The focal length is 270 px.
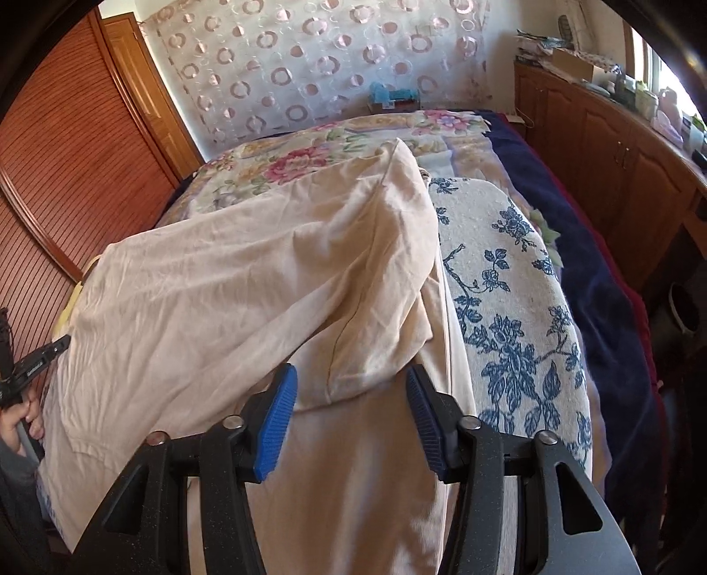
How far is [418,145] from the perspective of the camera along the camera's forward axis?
2.608ft

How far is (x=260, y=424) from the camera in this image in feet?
0.248

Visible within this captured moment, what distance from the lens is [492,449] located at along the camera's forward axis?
6.2cm

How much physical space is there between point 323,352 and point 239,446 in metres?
0.075

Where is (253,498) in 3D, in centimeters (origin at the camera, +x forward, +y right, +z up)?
(11.3, -5.3, -10.6)

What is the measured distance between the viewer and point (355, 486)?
4.18 inches

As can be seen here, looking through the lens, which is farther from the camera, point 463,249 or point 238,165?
point 238,165

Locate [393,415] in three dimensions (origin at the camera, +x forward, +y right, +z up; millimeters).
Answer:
(121, 20, -53)

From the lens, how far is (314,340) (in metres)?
0.144

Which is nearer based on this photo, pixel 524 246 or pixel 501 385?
pixel 501 385

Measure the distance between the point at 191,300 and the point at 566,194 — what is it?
2.765 feet

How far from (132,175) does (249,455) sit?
124.6 cm

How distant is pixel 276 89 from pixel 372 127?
1010 millimetres

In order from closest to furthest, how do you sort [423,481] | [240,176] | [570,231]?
[423,481], [570,231], [240,176]

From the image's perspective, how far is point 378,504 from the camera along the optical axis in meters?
0.098

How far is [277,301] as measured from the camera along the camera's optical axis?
176 mm

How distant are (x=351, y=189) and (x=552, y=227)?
1.790 feet

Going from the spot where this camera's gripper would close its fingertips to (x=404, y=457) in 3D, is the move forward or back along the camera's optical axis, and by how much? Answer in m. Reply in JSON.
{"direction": "back", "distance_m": 0.021}

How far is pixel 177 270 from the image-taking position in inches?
9.65

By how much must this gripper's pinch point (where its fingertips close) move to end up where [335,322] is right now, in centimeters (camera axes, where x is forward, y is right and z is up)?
(2.0, -1.0, 2.5)

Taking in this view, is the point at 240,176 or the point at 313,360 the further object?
the point at 240,176

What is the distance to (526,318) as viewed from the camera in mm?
134

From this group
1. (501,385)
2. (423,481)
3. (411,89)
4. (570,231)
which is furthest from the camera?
(411,89)

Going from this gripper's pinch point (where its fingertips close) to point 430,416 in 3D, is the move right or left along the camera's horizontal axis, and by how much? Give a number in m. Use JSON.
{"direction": "right", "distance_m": 0.025}

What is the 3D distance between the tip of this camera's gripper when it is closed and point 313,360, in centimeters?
2.3

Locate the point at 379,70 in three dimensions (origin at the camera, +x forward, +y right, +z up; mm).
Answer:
(1244, 175, 1436)

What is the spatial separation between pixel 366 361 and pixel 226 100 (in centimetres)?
212.4
